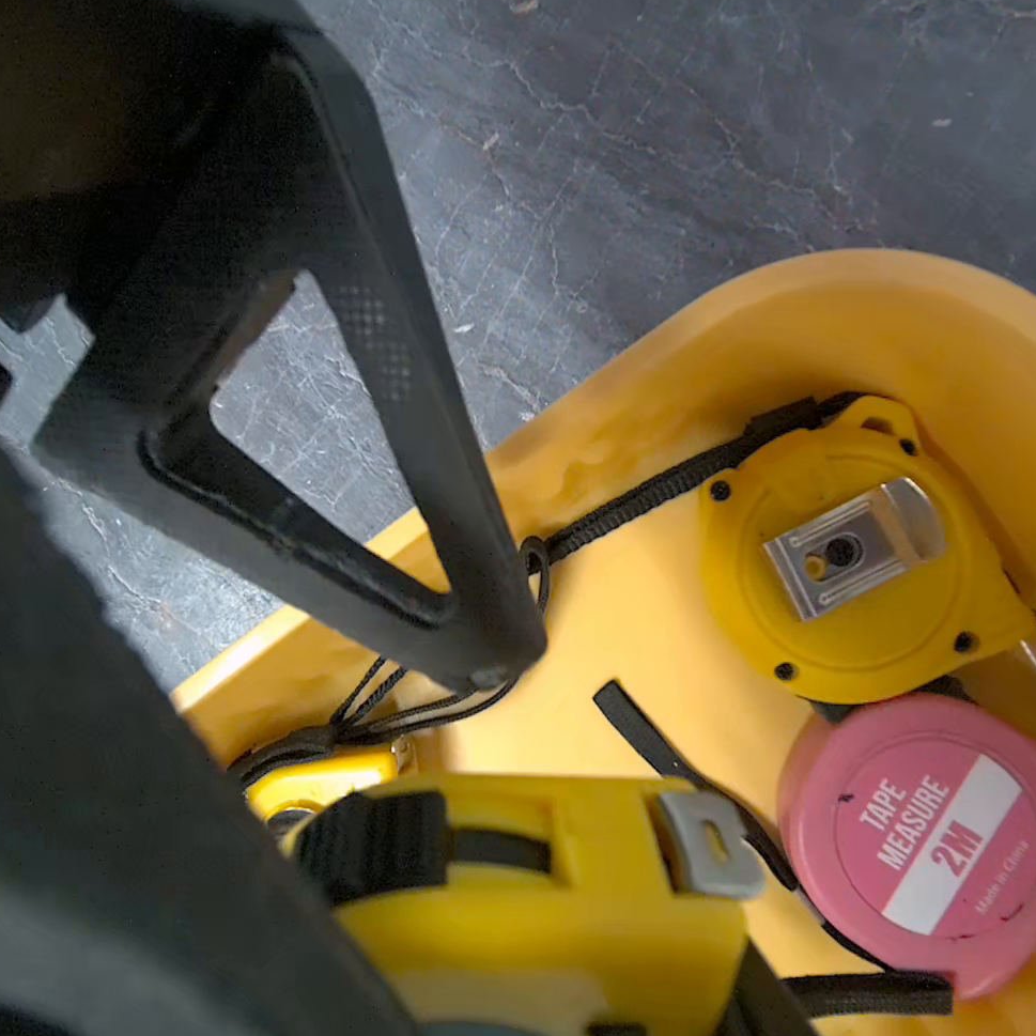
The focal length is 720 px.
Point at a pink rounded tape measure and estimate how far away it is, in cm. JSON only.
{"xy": [947, 828], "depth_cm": 16.1}
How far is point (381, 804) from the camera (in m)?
0.085
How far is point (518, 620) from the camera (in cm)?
10.2
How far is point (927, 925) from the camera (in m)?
0.161
